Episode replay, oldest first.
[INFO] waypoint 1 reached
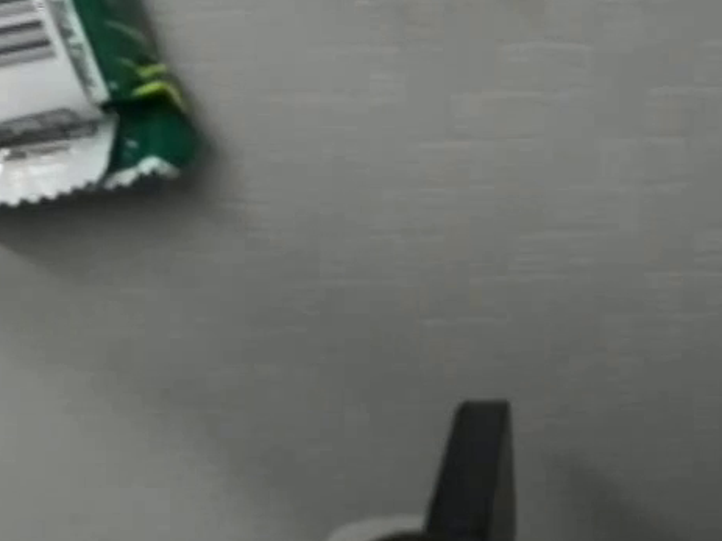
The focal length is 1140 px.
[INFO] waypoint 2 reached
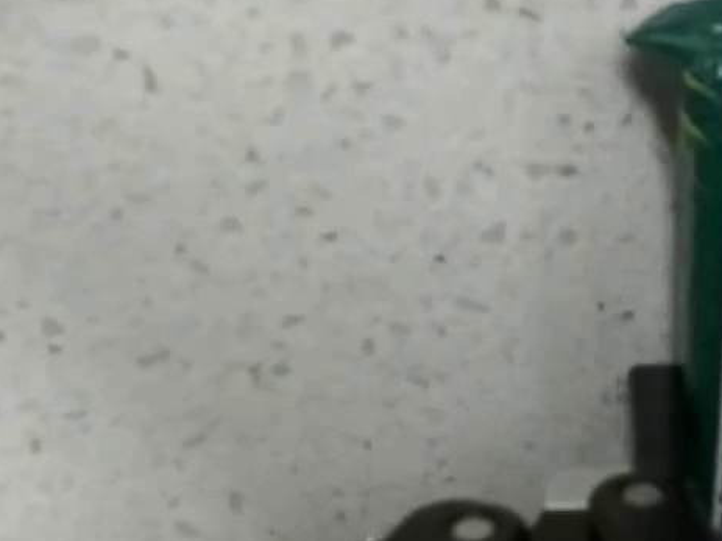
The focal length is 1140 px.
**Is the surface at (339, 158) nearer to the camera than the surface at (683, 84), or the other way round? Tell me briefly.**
The surface at (683, 84) is closer.

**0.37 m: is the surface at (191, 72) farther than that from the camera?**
no

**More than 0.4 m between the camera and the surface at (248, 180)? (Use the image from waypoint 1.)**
no

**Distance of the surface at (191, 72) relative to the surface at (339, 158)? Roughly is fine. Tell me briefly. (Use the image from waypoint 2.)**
Around 0.02 m.

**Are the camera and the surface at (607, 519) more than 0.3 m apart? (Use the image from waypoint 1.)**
no

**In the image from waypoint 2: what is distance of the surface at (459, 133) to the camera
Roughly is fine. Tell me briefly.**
The camera is 0.16 m from the surface at (459, 133).

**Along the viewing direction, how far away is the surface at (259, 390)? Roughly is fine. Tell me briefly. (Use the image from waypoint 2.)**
Estimated at 0.17 m.

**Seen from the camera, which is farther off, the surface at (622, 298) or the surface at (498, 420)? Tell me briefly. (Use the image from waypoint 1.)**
The surface at (622, 298) is further away.

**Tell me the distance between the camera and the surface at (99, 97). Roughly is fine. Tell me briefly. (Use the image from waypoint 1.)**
About 0.18 m from the camera.

